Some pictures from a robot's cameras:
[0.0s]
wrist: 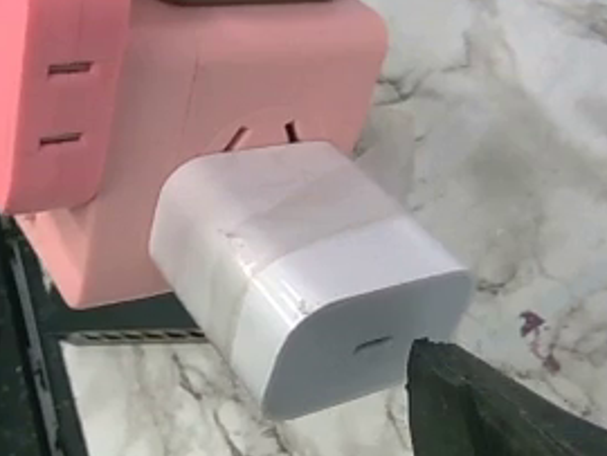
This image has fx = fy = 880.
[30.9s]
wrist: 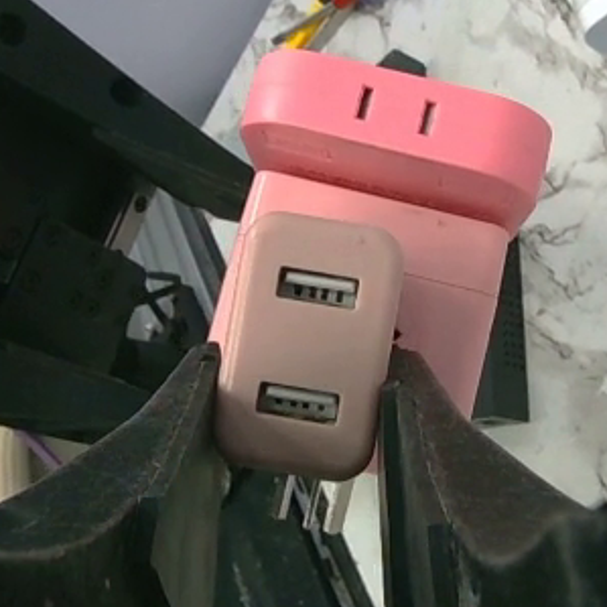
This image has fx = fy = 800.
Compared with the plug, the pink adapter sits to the right in the photo.
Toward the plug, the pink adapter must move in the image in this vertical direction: down.
